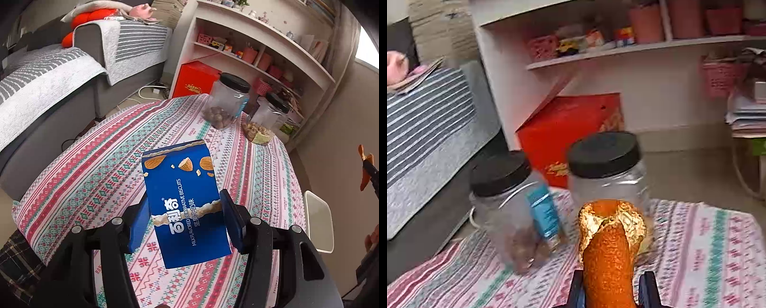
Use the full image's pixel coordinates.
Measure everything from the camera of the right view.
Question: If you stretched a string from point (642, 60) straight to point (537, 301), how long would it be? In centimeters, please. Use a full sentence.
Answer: Point (642, 60) and point (537, 301) are 100.9 cm apart.

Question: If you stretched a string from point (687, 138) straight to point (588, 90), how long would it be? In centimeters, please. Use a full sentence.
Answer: Point (687, 138) and point (588, 90) are 42.2 cm apart.

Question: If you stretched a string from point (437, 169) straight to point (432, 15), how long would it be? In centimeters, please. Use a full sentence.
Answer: Point (437, 169) and point (432, 15) are 54.7 cm apart.

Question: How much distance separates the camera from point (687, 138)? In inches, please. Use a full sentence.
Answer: Point (687, 138) has a depth from the camera of 51.8 in.

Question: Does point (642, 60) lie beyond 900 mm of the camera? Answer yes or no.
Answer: yes

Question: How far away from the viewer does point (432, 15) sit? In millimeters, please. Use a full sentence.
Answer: From where the picture was taken, point (432, 15) is about 1111 mm away.

